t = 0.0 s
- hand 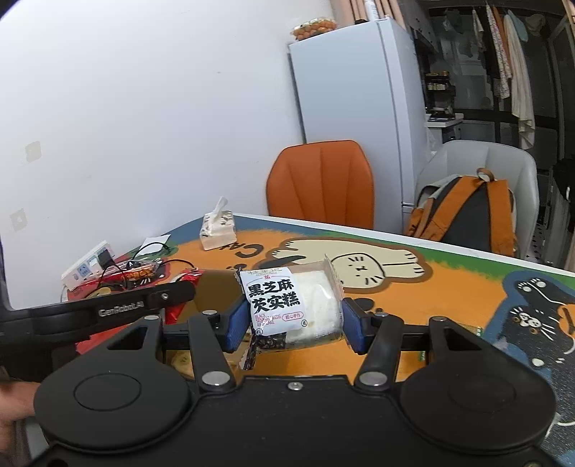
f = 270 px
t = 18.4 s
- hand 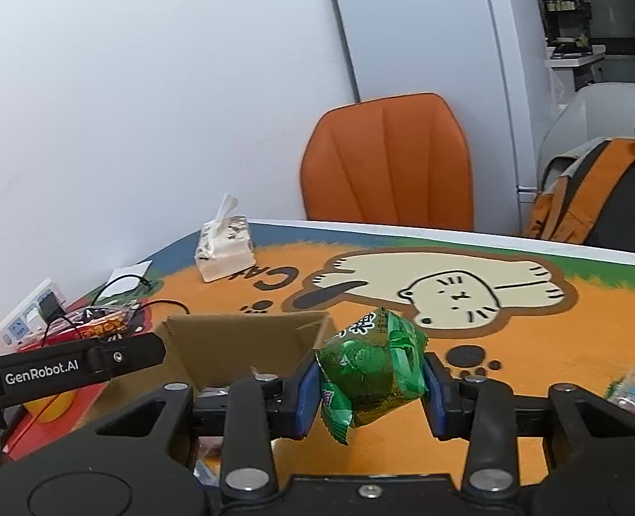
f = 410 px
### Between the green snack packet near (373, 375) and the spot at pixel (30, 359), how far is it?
approximately 5.3 inches

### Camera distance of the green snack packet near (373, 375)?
approximately 4.7 inches

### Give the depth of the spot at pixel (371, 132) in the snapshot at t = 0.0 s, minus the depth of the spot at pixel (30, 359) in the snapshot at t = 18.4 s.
36.9 inches

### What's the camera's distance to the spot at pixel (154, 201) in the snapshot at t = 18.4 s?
approximately 34.9 inches

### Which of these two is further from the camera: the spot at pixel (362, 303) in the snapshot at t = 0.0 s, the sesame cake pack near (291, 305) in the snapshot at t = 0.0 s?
the spot at pixel (362, 303) in the snapshot at t = 0.0 s

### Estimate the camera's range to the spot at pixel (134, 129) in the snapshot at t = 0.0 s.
approximately 28.4 inches

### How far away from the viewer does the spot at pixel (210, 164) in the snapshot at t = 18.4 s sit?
approximately 38.3 inches

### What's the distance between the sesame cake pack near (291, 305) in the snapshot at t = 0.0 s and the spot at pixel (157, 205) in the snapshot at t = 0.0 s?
approximately 34.1 inches

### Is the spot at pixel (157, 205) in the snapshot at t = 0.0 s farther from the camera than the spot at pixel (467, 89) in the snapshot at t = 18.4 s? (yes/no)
no

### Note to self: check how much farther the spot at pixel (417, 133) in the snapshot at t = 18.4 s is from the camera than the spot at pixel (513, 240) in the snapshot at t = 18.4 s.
approximately 21.9 inches

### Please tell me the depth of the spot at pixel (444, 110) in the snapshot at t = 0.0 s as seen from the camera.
approximately 92.4 inches

